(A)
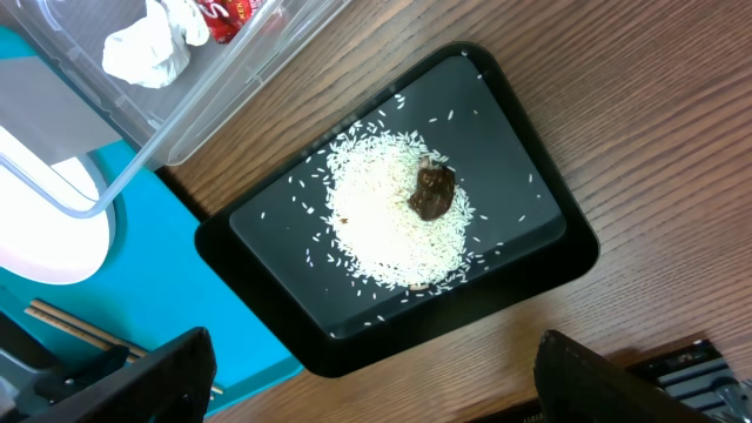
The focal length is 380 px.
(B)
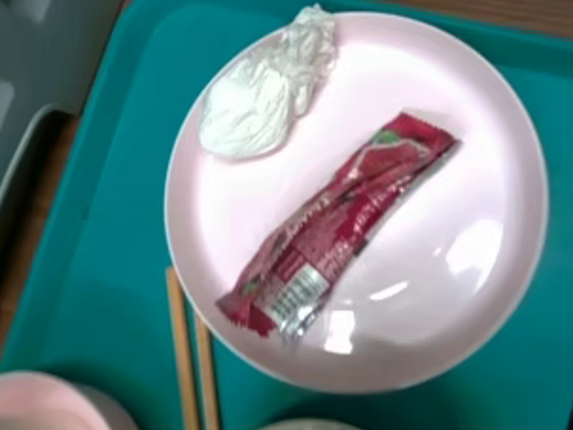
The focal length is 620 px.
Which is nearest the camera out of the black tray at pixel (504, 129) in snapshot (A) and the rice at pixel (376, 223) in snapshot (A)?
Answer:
The black tray.
